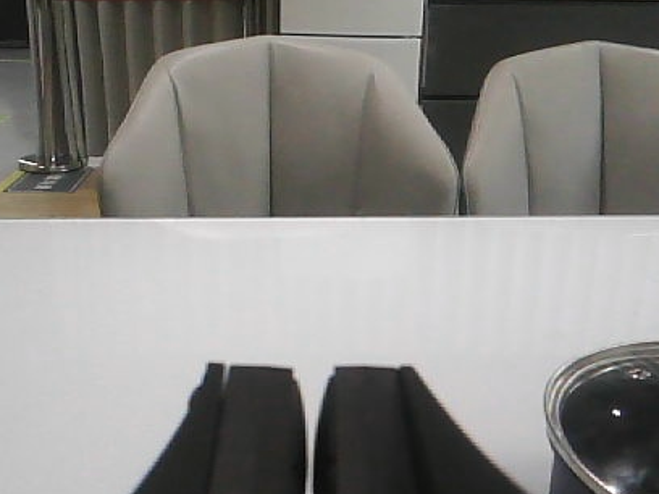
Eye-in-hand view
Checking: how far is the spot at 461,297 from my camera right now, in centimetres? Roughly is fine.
68 cm.
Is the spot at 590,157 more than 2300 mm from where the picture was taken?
No.
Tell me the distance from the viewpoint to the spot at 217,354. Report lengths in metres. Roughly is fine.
0.57 m.
